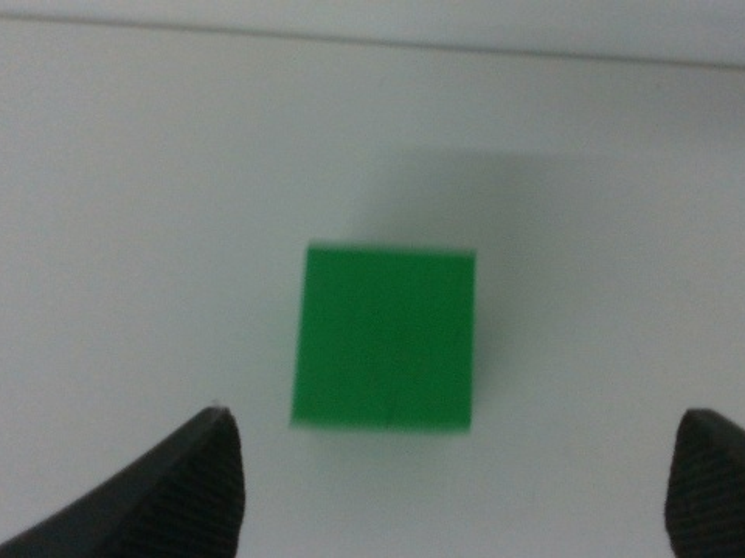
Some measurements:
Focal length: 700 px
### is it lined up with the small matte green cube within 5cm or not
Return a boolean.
True

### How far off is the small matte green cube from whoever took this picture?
20.3cm.

